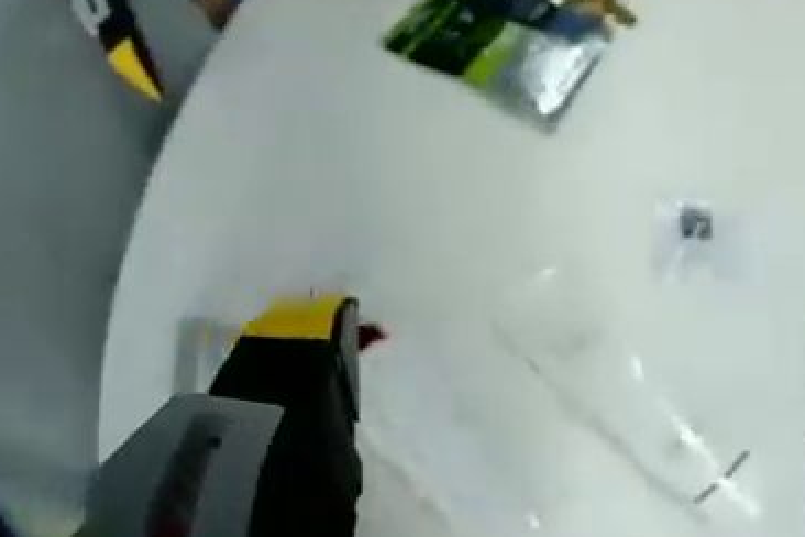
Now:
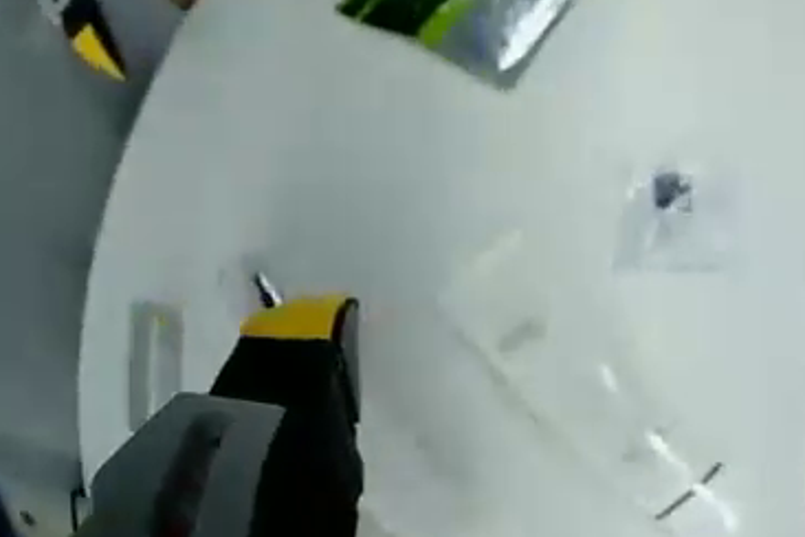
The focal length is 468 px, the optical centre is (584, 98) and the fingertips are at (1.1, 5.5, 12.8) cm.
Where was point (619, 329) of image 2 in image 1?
[652, 342]
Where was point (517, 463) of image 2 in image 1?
[565, 455]
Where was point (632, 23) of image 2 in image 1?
[657, 72]
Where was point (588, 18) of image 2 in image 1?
[617, 67]
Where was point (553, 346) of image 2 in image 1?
[595, 359]
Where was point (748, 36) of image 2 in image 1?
[758, 88]
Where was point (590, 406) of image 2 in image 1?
[629, 408]
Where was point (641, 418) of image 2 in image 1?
[675, 416]
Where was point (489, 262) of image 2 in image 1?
[535, 288]
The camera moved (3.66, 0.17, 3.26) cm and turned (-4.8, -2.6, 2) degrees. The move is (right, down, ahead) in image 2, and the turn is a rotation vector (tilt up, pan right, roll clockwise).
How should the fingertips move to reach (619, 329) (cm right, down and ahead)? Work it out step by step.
In image 1: (652, 342)
Lens distortion: too large to triangulate
Estimated depth ≈ 21.3 cm
Right of the camera ≈ 1.7 cm
Down from the camera ≈ 11.5 cm
Offset = (right, down, depth) - fingertips = (1.7, 11.5, 21.3) - (1.1, 5.5, 12.8) = (0.6, 6.0, 8.5) cm
If I closed now, would that point be between the fingertips? no
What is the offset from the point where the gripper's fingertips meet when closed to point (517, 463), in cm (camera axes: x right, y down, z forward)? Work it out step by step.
In image 1: (565, 455)
Lens distortion: too large to triangulate
Estimated depth ≈ 16.9 cm
Right of the camera ≈ -3.1 cm
Down from the camera ≈ 17.2 cm
Offset = (right, down, depth) - fingertips = (-3.1, 17.2, 16.9) - (1.1, 5.5, 12.8) = (-4.2, 11.7, 4.1) cm
If I closed now, would that point be between the fingertips? no
